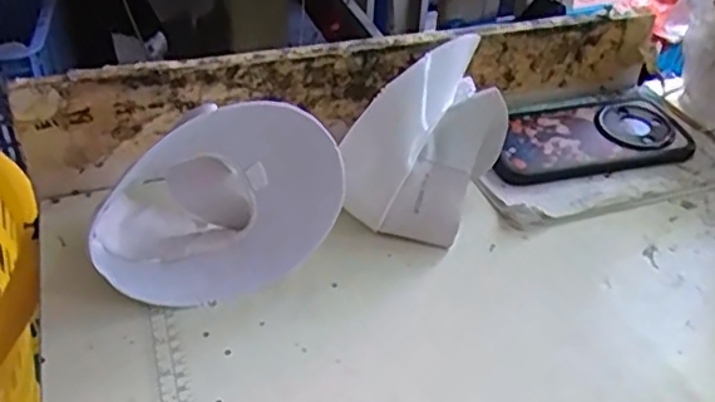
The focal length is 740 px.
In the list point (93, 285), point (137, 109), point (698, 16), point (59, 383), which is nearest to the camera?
point (59, 383)

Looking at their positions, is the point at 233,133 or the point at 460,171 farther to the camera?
the point at 460,171

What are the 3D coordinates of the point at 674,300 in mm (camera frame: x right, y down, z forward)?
(203, 64, 470)

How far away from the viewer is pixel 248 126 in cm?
44.2

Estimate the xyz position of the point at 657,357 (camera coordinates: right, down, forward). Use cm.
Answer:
(17.9, 9.3, 43.8)

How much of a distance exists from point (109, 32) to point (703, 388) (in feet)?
4.190

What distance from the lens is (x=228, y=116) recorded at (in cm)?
43.0

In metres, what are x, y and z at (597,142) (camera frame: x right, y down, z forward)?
(0.191, -0.046, 0.586)

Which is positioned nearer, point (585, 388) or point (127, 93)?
point (585, 388)

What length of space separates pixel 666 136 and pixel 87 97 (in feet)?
1.457

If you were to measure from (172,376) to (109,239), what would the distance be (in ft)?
0.403

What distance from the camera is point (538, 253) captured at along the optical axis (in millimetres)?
505

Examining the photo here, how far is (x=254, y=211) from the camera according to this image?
18.90 inches

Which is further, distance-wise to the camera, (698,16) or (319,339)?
(698,16)

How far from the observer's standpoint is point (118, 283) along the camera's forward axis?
0.447 meters

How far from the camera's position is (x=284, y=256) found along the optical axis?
18.74 inches

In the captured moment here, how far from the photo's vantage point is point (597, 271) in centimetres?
49.3

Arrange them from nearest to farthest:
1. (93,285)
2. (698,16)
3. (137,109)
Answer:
1. (93,285)
2. (137,109)
3. (698,16)

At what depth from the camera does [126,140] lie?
21.12 inches

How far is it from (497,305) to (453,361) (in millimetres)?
57

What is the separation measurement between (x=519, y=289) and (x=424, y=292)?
6.3 cm

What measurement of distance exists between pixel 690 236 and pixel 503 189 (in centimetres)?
13.4

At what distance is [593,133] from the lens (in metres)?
0.594
